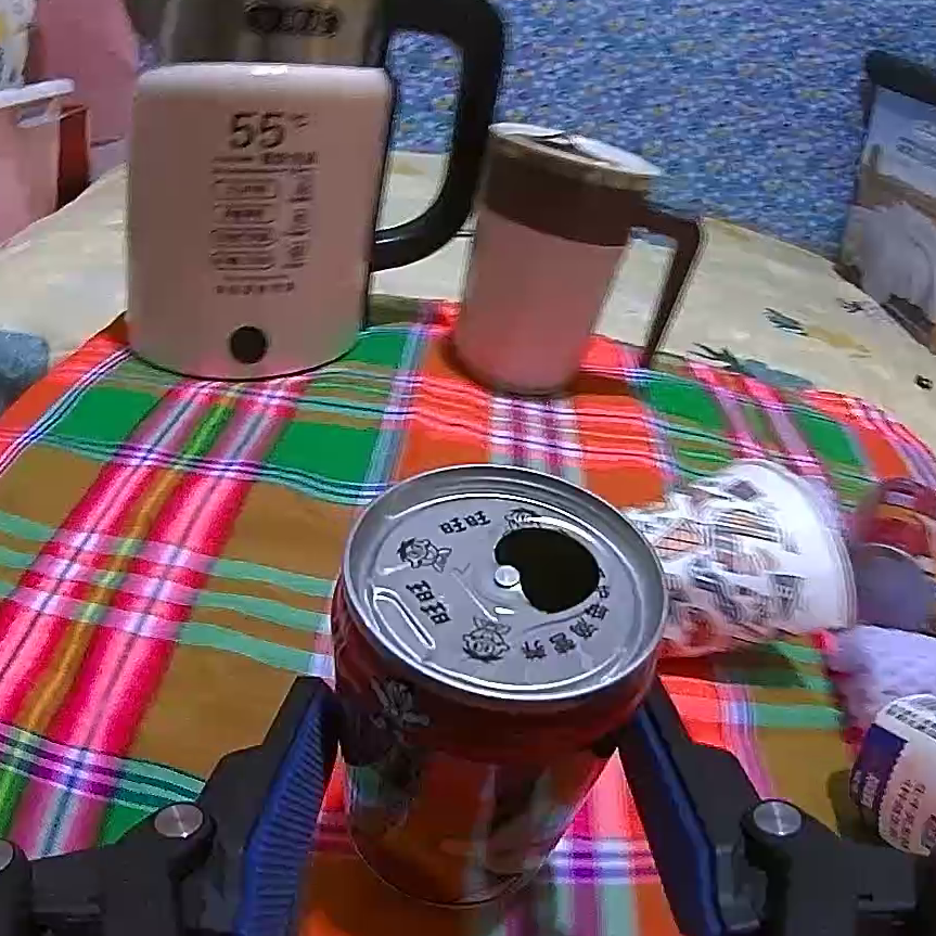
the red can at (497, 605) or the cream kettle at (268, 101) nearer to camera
Closer: the red can
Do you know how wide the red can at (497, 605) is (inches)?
Looks like 1.8 in.
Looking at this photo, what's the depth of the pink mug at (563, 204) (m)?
Its depth is about 0.293 m.
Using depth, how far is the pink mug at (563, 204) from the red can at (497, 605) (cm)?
Best guess: 25.9 cm.
